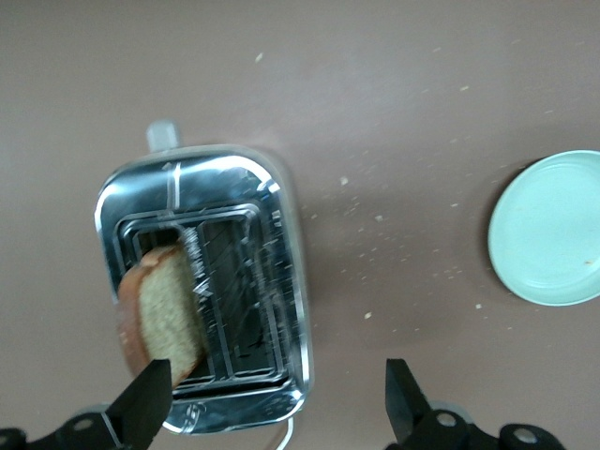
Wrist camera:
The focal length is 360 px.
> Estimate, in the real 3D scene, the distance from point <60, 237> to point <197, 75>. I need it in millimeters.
272mm.
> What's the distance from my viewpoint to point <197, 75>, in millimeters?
427mm.
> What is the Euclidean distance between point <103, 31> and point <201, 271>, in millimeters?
328mm.
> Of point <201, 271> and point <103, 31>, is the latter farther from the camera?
Yep.
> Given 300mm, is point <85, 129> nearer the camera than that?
Nope.
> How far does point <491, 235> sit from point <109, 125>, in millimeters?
493mm.
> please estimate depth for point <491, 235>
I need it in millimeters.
457mm.
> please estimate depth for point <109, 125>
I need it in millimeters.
438mm.
